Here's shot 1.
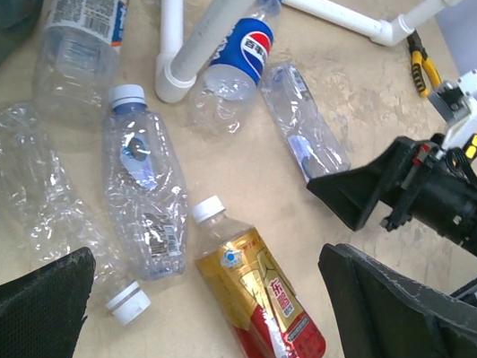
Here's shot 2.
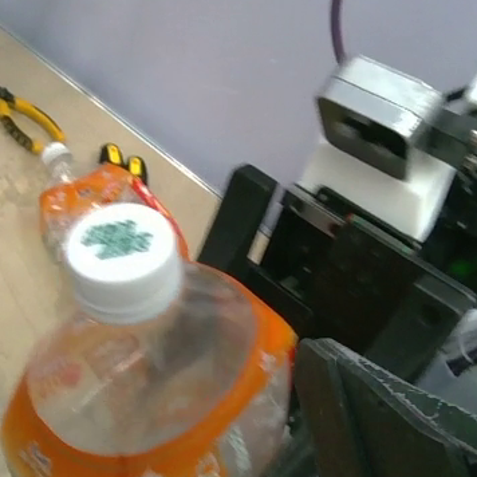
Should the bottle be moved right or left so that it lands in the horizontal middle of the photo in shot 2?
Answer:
Right.
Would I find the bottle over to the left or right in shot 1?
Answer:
Left.
